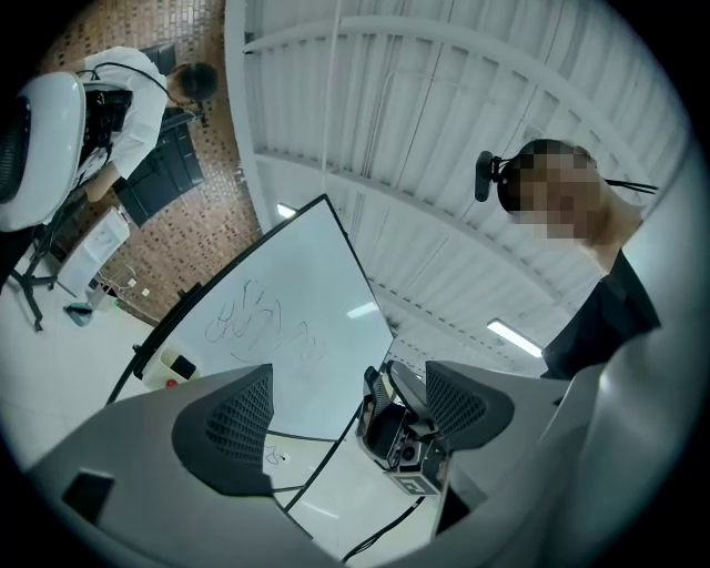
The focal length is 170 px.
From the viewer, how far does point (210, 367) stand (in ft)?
1.230

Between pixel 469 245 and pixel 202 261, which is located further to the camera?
pixel 202 261

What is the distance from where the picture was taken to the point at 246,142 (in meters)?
1.665

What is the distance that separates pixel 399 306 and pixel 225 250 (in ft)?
10.551

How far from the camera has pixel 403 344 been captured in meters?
4.423

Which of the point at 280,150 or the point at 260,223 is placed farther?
the point at 260,223

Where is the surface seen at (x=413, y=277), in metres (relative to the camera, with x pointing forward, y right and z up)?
(2.511, 0.936, 0.055)

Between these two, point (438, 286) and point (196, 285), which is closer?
point (196, 285)

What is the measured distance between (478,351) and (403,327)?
5.593 ft

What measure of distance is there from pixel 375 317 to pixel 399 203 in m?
1.186

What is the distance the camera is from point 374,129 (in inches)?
49.88

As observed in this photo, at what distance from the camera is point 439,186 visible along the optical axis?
1403 millimetres

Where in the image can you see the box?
(175, 367)

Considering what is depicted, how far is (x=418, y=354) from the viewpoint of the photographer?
14.484 feet

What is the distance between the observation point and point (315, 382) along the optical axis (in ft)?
2.323

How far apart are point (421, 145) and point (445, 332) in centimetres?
293.8

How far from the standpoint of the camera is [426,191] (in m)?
1.507

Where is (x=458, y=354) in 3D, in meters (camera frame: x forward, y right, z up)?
(3.374, 2.489, -1.724)
